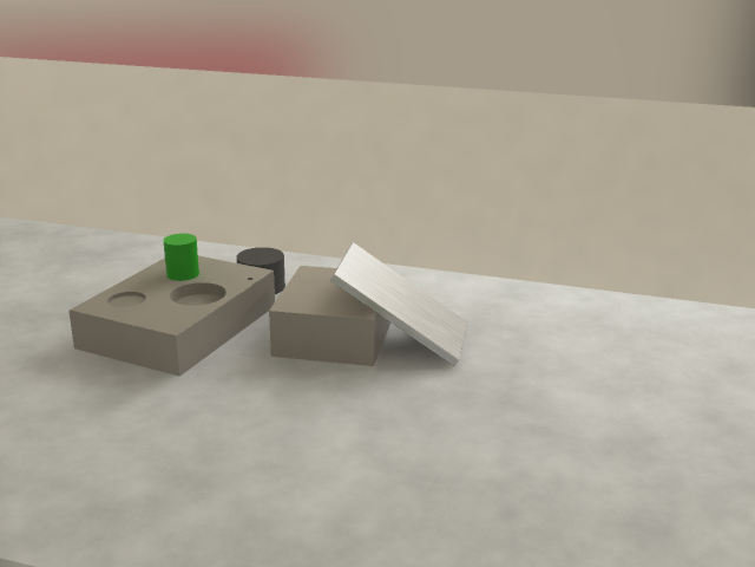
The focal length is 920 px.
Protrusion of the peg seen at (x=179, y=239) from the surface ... 37 millimetres
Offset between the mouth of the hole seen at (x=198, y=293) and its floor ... 12 millimetres
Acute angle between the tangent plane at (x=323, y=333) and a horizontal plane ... 90 degrees
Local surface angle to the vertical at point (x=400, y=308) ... 57 degrees
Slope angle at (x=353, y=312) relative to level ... 1 degree
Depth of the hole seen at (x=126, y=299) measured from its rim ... 4 millimetres
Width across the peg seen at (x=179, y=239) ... 31 millimetres
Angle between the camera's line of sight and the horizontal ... 24 degrees
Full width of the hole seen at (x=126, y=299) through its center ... 34 millimetres
